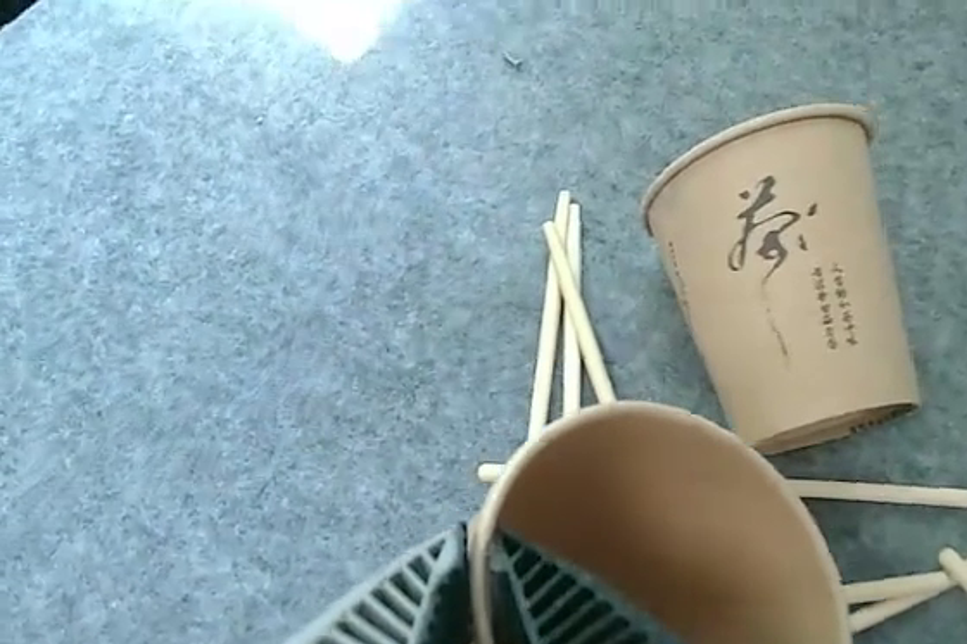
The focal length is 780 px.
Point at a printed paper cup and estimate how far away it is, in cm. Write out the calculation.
Pixel: (788, 278)
Endpoints: (684, 315), (888, 247)
Size in the image = sqrt((888 - 684)^2 + (315 - 247)^2) = 215 px
Real size: about 5.3 cm
Distance = focal length * real size / size in the image = 780 * 5.3 / 215 = 19.2 cm
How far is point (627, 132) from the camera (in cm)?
25.3
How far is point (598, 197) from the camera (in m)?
0.248
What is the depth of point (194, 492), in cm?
22.4
